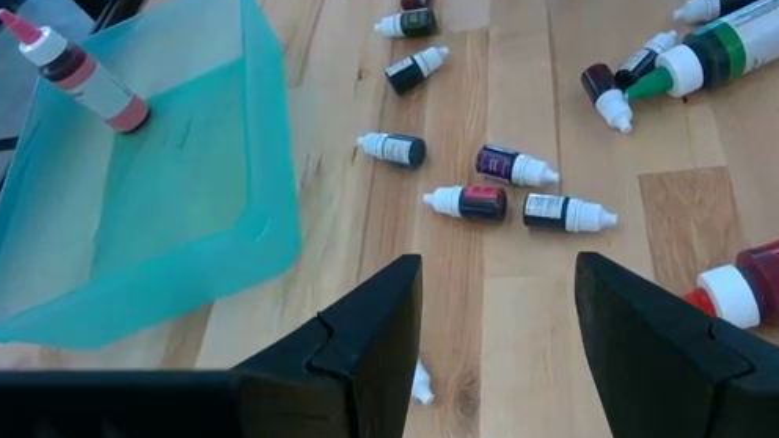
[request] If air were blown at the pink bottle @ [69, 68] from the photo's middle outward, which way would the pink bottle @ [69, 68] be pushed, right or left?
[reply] Left.
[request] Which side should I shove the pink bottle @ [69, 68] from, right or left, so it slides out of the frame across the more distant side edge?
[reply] Left.
